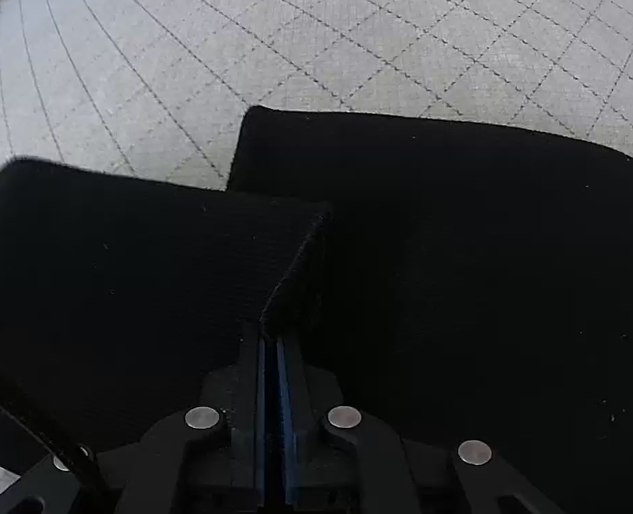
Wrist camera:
Find the distance between the point at (530,247) and the camera. Answer in centimetres. Round it. Format: JSON
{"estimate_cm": 13}
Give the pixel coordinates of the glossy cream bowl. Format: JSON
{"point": null}
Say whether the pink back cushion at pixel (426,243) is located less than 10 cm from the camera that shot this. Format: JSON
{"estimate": null}
Answer this for the image: the point at (33,312) closer to the camera than the pale quilted bed cover at pixel (268,26)? Format: JSON
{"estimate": true}
